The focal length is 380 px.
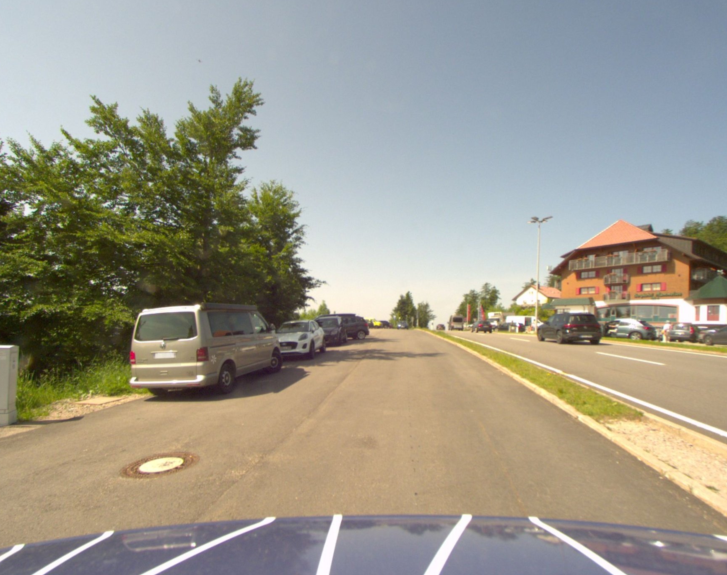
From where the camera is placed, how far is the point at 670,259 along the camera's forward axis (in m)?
62.8

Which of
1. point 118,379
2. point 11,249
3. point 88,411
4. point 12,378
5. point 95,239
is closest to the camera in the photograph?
point 12,378

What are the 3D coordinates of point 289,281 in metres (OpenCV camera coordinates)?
(-4.10, -0.24, 20.41)

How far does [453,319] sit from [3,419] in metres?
61.1

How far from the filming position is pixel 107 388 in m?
8.52

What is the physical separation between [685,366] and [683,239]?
6470 cm

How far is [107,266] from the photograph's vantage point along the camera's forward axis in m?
10.7

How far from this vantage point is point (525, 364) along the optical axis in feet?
39.9

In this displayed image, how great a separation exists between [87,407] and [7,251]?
668 cm

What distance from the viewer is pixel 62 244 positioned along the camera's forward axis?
11.8 m

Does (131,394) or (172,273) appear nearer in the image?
(131,394)

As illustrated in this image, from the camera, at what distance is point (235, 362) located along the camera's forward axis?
27.8 feet

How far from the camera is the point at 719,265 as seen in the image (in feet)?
214

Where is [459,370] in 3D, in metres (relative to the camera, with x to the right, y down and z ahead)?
(2.77, 2.48, 11.27)

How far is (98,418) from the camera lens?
6650mm

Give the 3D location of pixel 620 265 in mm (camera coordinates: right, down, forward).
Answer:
(42726, -3325, 68022)

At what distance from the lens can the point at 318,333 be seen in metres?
16.2

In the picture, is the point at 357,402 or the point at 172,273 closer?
the point at 357,402

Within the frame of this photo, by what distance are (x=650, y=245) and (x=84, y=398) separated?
77653 mm

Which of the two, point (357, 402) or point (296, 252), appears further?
point (296, 252)

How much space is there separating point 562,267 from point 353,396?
250 feet

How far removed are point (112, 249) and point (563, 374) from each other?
42.0 ft

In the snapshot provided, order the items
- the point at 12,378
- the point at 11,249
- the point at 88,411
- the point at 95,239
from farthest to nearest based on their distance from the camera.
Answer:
the point at 11,249 → the point at 95,239 → the point at 88,411 → the point at 12,378
